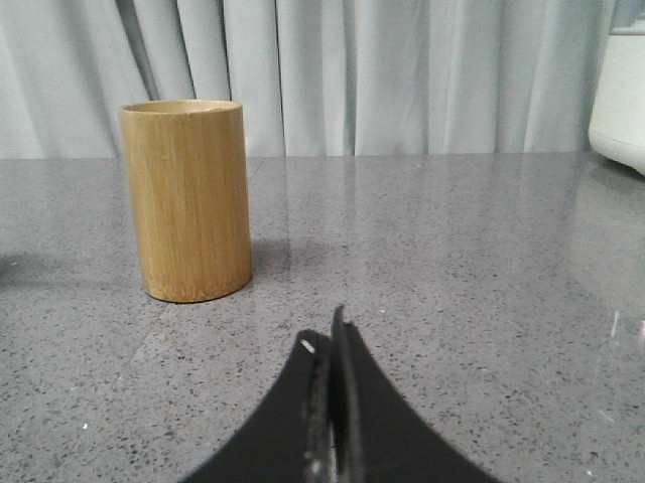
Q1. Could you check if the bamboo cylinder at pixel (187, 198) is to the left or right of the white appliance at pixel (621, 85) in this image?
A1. Left

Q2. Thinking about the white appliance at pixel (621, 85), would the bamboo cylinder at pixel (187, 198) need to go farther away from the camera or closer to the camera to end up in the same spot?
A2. Farther

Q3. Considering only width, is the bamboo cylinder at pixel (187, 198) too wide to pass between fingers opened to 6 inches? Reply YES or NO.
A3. NO

